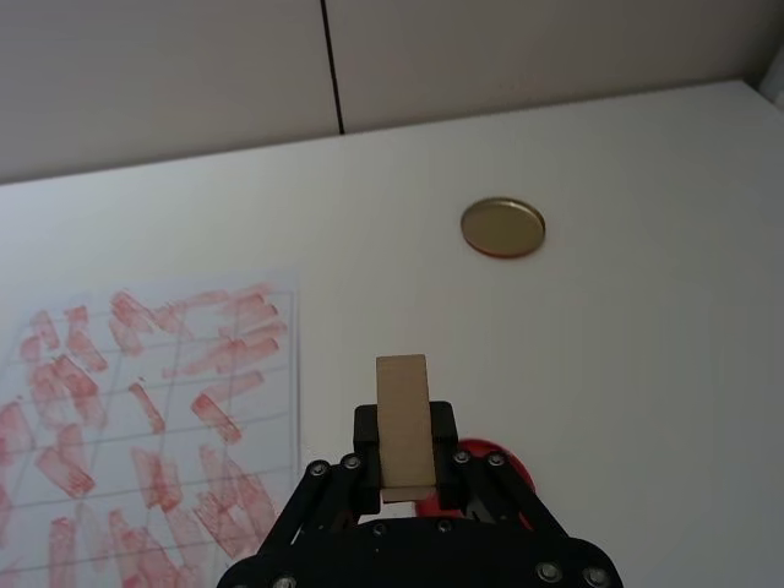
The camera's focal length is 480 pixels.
Input: Ignore everything else; how wide is the stamp in inches?
Output: 0.7 inches
Input: Report the depth value at the stamp.
A. 6.4 inches B. 13.9 inches
Output: A
Input: Report the longest visible dimension of the stamp.
A. 3.5 inches B. 6.5 inches C. 1.9 inches
Output: C
